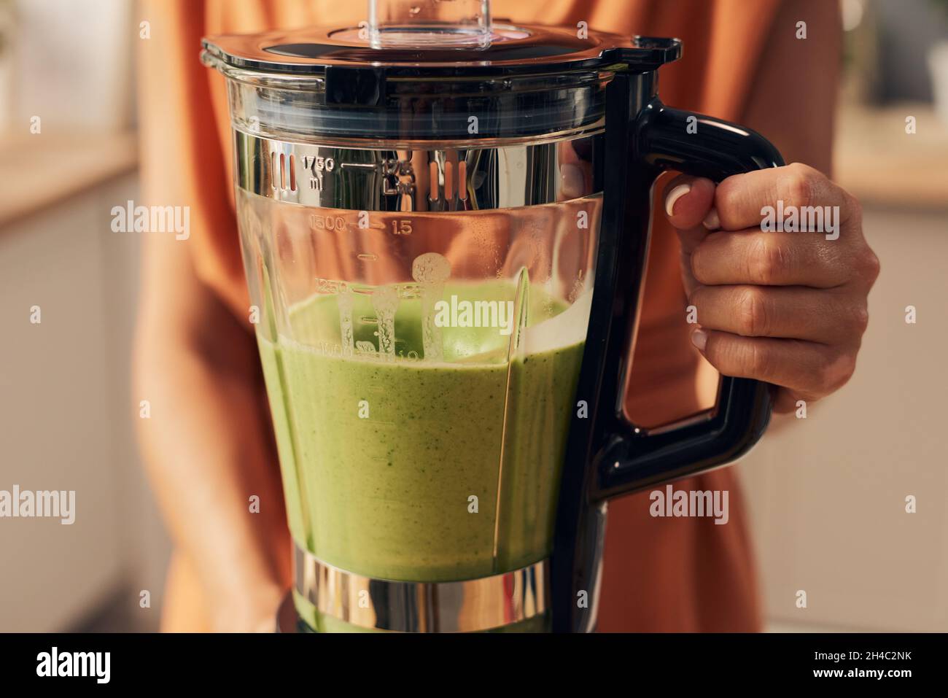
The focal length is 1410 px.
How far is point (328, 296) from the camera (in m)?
0.558
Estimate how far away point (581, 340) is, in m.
0.582
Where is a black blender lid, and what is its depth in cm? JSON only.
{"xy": [429, 81], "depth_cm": 51.3}
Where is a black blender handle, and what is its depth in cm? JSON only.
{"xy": [735, 394], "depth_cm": 56.8}
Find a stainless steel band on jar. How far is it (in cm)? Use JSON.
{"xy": [419, 173], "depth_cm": 52.3}
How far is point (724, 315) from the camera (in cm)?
55.1
